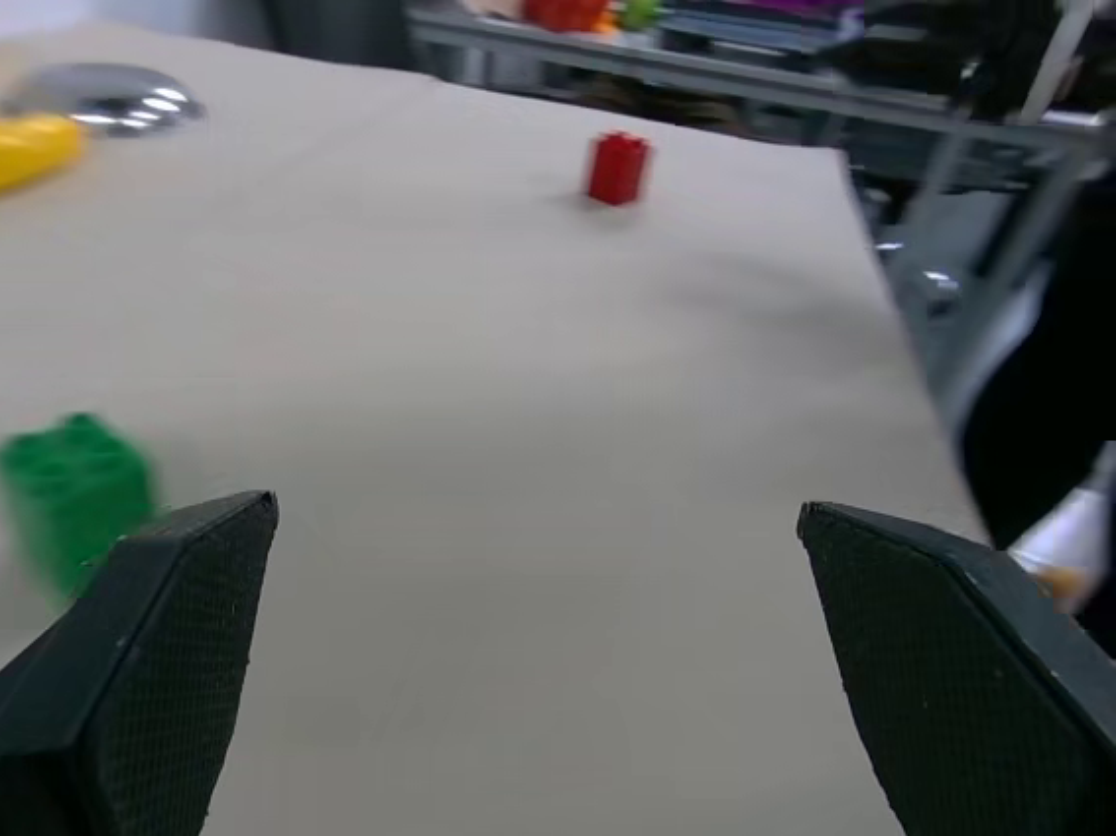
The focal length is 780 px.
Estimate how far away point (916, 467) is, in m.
0.32
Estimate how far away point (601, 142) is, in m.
0.54
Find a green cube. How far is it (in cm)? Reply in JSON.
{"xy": [73, 482], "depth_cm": 20.1}
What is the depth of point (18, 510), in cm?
20.7
